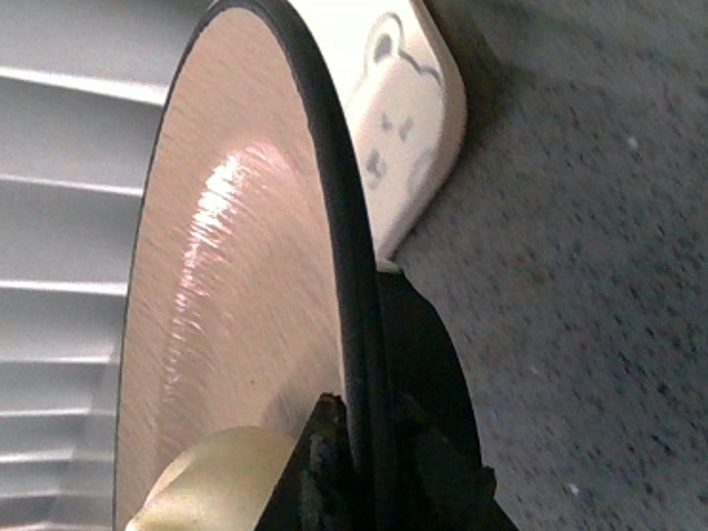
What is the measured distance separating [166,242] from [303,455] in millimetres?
156

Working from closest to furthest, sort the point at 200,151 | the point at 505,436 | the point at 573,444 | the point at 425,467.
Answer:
the point at 425,467
the point at 200,151
the point at 573,444
the point at 505,436

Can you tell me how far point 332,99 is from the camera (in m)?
0.103

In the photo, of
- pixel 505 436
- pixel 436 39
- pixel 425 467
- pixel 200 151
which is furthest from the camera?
pixel 436 39

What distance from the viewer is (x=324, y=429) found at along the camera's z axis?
0.089 m

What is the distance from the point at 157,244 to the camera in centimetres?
23.3

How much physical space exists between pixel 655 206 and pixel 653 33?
4.9cm

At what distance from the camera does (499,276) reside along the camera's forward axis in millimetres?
265

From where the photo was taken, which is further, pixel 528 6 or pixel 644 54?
pixel 528 6

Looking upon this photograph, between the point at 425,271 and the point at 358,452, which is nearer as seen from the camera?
the point at 358,452

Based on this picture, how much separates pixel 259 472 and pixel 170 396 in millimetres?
98

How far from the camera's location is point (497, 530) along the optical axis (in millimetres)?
72

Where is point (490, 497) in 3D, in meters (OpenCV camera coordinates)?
(0.013, 0.023, 0.077)

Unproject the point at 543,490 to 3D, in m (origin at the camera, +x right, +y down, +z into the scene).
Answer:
(0.057, 0.068, 0.237)

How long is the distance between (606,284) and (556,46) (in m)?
0.081

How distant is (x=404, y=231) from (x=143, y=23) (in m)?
0.344

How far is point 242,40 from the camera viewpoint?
0.161 meters

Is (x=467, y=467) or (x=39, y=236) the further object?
(x=39, y=236)

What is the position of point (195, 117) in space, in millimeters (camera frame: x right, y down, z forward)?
(-42, -40, 198)

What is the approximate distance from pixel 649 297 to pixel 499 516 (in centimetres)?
15.0

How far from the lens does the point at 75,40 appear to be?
53.9cm

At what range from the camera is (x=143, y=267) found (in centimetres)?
24.1

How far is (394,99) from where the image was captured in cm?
33.6
